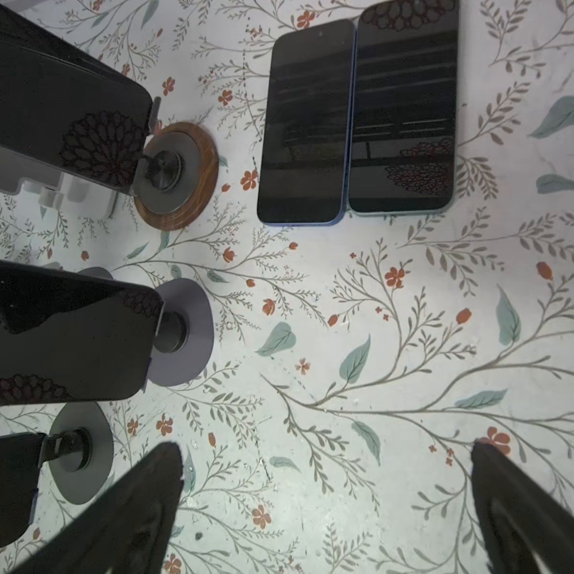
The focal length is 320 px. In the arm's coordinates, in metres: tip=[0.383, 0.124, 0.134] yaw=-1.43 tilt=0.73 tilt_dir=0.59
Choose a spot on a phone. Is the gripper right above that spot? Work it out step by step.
Phone: pixel (309, 96)
Going straight down, the gripper lands at: (391, 395)
Gap right in the image ≈ -0.053 m
Gap up in the image ≈ 0.203 m
Image right, in the arm's axes = (cos(yaw), sin(yaw)) = (cos(-1.43), sin(-1.43)) = (0.140, -0.990)
Image up, in the arm's axes = (-sin(yaw), cos(yaw)) = (0.990, 0.140)
Move = gap right × image right + gap up × image up = -0.053 × (0.140, -0.990) + 0.203 × (0.990, 0.140) = (0.194, 0.081) m
Goal = tip + move = (0.383, 0.124) + (0.194, 0.081) = (0.577, 0.205) m
Distance to move = √(0.194² + 0.081²) = 0.210 m
Lined up (within 0.02 m)? 0.210 ≥ 0.02, so no
